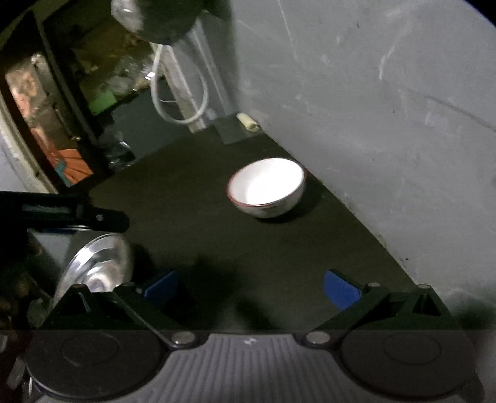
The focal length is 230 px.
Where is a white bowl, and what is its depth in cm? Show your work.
Pixel: (267, 188)
Opposite edges: (229, 199), (306, 178)
Size in the image = √((306 - 229)² + (199 - 178)²) = 80 px
Actual size ≈ 8.4 cm
Depth = focal length × actual size / size in the image = 230 × 8.4 / 80 = 24.1 cm
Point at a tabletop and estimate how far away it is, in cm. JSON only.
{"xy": [192, 217], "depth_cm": 30.4}
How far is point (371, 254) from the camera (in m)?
0.187
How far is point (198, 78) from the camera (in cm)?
67.2
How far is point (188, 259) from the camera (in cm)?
25.2
